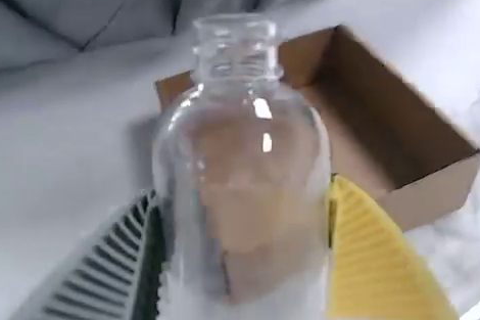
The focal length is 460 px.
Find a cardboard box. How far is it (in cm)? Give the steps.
Position in the image: (393, 143)
Endpoints: (283, 44), (458, 208)
Size in pixels = sqrt((458 - 283)^2 + (208 - 44)^2) = 240 px
Actual size ≈ 16.7 cm
Depth = focal length * actual size / size in pixels = 460 * 16.7 / 240 = 32.0 cm
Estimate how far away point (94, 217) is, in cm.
32.5
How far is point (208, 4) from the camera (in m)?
0.434
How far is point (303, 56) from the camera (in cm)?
37.1
